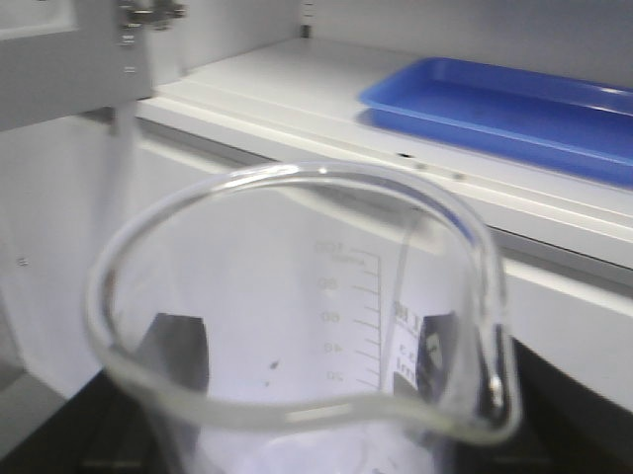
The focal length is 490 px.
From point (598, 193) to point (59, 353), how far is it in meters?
1.13

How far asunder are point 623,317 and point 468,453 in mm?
397

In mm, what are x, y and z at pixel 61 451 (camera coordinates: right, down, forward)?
(-35, 32, 68)

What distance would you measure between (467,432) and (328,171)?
0.227 ft

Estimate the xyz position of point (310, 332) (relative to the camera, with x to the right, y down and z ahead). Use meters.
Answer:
(-0.001, 0.033, 0.145)

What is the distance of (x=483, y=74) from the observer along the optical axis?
0.70 m

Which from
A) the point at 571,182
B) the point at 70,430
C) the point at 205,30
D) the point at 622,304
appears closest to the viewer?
the point at 70,430

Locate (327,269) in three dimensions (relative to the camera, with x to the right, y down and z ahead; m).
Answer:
(0.004, 0.014, 0.145)

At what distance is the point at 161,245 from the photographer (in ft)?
0.37

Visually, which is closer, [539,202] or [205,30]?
[539,202]

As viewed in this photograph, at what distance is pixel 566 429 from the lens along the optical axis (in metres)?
0.07

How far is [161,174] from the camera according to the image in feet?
2.17

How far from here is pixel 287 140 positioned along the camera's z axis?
55.0cm

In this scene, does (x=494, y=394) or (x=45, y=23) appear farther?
(x=45, y=23)

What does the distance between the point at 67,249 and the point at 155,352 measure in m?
0.90

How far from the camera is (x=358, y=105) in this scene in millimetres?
622

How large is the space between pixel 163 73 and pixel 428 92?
1.174 feet

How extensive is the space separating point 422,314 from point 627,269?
378 mm

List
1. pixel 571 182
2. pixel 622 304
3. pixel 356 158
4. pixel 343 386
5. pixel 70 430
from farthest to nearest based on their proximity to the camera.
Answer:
pixel 356 158 → pixel 571 182 → pixel 622 304 → pixel 343 386 → pixel 70 430

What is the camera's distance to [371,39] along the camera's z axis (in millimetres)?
908

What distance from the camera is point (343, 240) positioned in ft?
0.45

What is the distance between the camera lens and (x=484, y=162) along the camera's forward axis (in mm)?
489

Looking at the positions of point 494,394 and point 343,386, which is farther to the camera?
point 343,386
